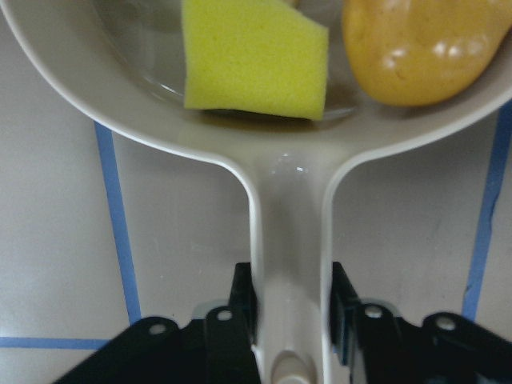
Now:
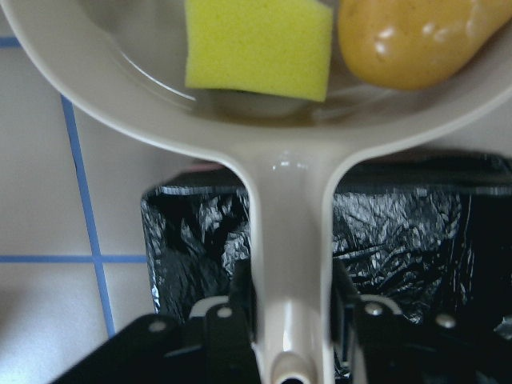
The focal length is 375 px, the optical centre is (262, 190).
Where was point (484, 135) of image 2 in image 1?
out of view
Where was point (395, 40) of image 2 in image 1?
out of view
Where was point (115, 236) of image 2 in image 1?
out of view
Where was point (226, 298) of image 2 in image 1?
on the gripper
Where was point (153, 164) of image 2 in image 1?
out of view
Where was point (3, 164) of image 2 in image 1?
out of view
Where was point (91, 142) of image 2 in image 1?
out of view
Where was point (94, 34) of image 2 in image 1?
out of view
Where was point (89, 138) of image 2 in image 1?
out of view
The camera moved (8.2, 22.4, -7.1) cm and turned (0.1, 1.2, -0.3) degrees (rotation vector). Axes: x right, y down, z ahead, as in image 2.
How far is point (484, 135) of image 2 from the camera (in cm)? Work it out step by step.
Match in image 1: out of view, so can't triangulate
Depth ≈ 36.1 cm
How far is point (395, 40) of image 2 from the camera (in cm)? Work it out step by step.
Match in image 1: out of view, so can't triangulate
Depth ≈ 15.2 cm
